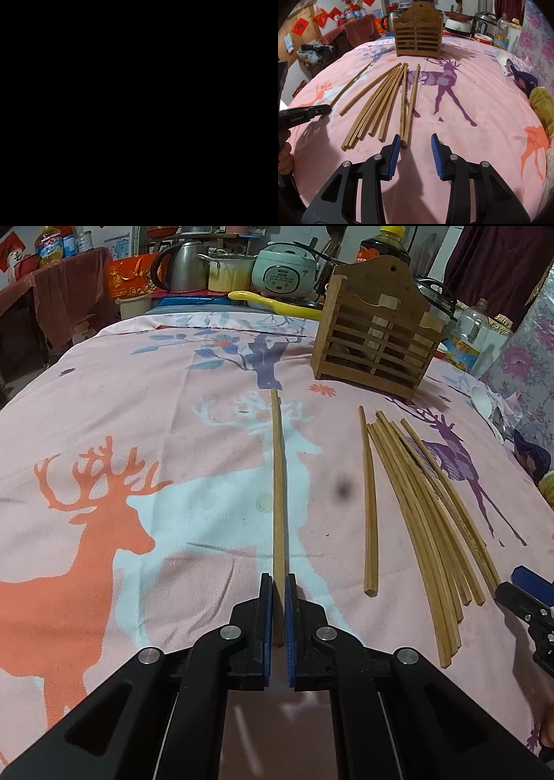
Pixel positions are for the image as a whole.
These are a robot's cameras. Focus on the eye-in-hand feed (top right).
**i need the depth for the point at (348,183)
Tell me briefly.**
44 millimetres from the camera.

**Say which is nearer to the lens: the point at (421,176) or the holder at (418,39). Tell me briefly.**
Closer: the point at (421,176)

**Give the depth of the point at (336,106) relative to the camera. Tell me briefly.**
The depth is 177 millimetres.

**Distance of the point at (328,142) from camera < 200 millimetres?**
yes

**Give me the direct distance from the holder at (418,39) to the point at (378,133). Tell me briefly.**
Just about 280 millimetres.

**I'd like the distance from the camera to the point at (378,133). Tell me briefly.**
That's 139 millimetres.

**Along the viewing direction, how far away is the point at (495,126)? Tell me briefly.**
The depth is 129 millimetres.

